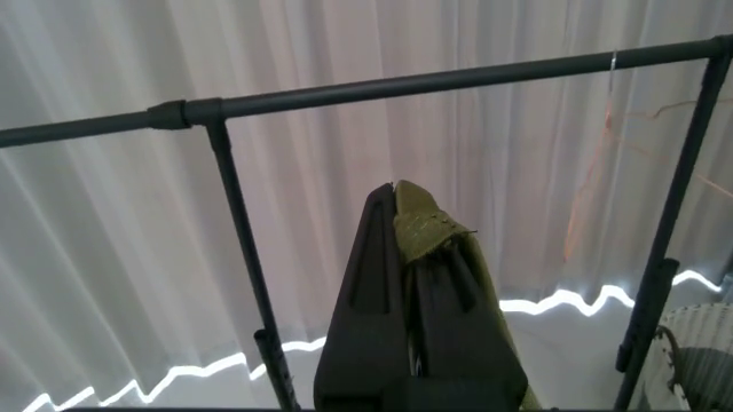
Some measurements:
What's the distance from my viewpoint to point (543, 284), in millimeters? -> 1539 mm
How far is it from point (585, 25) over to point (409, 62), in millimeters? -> 525 mm
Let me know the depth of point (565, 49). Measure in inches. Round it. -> 43 in
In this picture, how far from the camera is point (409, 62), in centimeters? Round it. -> 107 cm
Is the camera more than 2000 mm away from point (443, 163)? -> No
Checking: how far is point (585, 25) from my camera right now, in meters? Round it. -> 1.07 m
